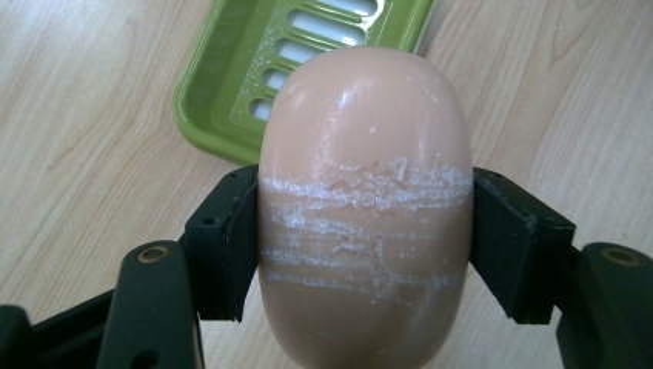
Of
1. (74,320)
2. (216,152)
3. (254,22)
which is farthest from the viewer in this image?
(254,22)

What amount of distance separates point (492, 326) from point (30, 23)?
31.1cm

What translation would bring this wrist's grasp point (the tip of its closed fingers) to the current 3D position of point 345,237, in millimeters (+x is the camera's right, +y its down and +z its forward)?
(-6, 10, -38)

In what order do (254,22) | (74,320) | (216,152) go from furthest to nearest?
(254,22), (216,152), (74,320)

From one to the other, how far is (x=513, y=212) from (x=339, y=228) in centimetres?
3.7

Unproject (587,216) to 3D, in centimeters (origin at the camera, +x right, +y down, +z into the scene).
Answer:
(12.9, 1.5, 16.4)

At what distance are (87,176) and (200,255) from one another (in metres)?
0.165

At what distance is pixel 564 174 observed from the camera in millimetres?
166

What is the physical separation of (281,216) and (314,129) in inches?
0.83

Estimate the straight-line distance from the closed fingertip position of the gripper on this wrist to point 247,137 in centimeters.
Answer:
8.0

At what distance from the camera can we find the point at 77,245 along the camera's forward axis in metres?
0.185

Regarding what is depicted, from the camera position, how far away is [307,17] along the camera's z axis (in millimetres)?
177

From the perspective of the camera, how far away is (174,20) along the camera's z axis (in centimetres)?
19.2

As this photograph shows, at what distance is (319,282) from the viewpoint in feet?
0.245

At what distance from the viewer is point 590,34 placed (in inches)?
6.71

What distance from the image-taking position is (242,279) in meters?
0.075

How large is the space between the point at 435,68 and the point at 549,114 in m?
0.120

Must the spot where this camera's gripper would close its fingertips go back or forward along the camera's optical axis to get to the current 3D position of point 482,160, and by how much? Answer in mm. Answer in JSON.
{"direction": "forward", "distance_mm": 58}

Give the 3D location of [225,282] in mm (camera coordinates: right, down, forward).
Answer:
(-21, 20, 68)

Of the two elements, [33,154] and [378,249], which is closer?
[378,249]

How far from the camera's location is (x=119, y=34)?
7.65 inches

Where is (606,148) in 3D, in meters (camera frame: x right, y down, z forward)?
(0.139, -0.018, 0.165)

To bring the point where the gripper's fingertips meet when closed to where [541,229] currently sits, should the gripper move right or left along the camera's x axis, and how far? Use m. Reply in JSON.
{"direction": "right", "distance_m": 0.032}

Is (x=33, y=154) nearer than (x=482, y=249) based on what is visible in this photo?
No

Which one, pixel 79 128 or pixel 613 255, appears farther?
pixel 79 128

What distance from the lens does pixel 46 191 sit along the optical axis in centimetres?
19.0

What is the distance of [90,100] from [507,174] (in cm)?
23.4
